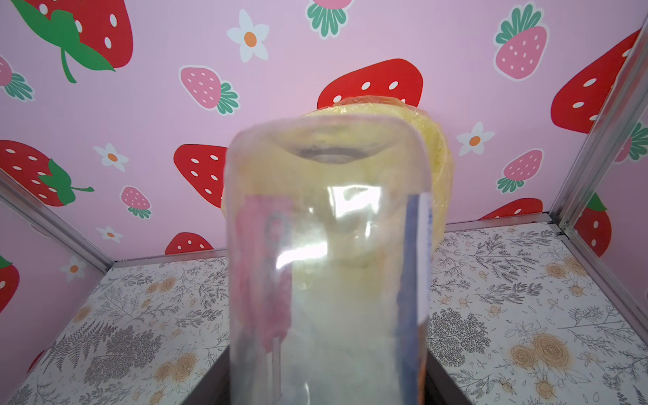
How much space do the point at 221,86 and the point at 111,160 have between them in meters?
0.312

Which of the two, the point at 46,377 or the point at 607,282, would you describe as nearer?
the point at 607,282

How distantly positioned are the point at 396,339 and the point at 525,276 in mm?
516

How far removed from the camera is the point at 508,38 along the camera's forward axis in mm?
345

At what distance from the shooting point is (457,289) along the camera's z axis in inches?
17.57

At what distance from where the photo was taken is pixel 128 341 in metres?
0.526

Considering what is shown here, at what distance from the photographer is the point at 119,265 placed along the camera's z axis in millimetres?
725

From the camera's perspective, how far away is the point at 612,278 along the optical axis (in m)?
0.417

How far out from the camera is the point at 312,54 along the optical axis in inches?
14.73

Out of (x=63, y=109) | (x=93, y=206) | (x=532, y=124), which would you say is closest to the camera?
(x=532, y=124)

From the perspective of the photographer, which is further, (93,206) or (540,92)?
(93,206)

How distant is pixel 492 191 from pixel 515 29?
0.283 metres

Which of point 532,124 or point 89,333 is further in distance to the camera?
point 89,333

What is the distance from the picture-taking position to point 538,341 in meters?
0.365

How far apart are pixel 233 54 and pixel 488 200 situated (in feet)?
1.845

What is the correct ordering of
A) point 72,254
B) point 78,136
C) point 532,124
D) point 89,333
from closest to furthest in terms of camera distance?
point 532,124, point 78,136, point 89,333, point 72,254

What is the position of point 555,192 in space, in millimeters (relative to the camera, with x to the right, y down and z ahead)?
(486, -20, 504)

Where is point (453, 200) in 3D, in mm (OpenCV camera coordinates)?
(285, -5, 532)

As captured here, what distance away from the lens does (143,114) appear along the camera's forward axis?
45.3 centimetres

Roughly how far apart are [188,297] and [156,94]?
410mm

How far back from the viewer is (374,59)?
37.3 cm

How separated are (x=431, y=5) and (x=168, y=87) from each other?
1.403ft

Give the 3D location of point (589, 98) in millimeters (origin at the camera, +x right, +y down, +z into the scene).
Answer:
(431, -158, 389)
